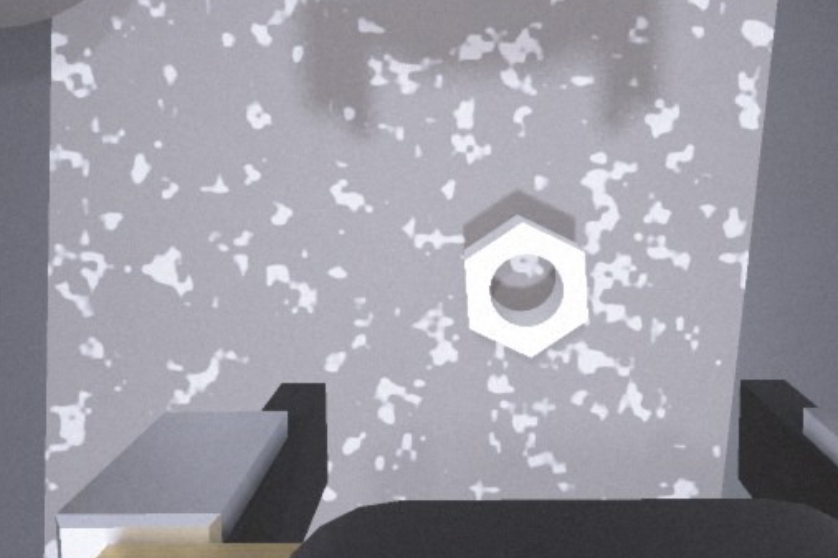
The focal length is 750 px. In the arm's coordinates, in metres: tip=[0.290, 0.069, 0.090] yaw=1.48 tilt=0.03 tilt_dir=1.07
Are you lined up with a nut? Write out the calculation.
Nut: pixel (538, 319)
Spot straight below the gripper: (493, 274)
Gap right in the image ≈ 0.014 m
Gap up in the image ≈ -0.012 m
Image right, in the arm's axes = (cos(yaw), sin(yaw)) = (cos(1.48), sin(1.48)) = (0.091, 0.996)
Image up, in the arm's axes = (-sin(yaw), cos(yaw)) = (-0.996, 0.091)
Move = gap right × image right + gap up × image up = 0.014 × (0.091, 0.996) + (-0.012) × (-0.996, 0.091) = (0.013, 0.013) m
New position = tip + move = (0.290, 0.069) + (0.013, 0.013) = (0.303, 0.082) m
Distance to move = √(0.013² + 0.013²) = 0.018 m
Lined up (within 0.02 m)? 0.018 < 0.02, so yes
